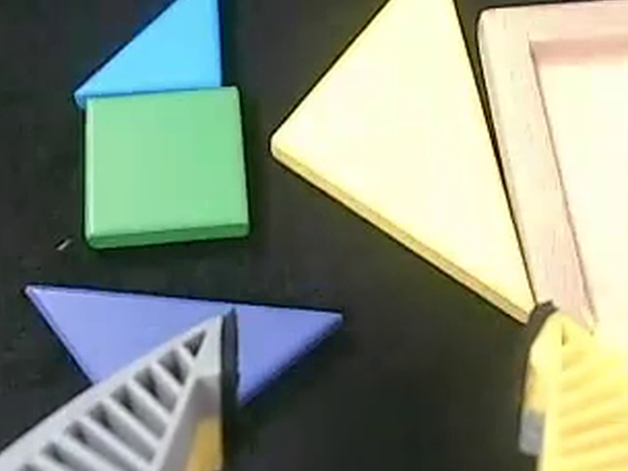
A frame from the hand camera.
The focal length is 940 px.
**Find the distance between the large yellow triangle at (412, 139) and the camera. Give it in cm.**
About 21.3 centimetres.

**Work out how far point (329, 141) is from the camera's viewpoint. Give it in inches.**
8.3 inches or so.

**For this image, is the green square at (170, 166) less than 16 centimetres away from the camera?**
no

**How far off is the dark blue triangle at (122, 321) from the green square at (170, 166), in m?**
Approximately 0.036 metres.

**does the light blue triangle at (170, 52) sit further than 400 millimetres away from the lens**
no

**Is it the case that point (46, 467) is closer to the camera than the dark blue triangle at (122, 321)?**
yes

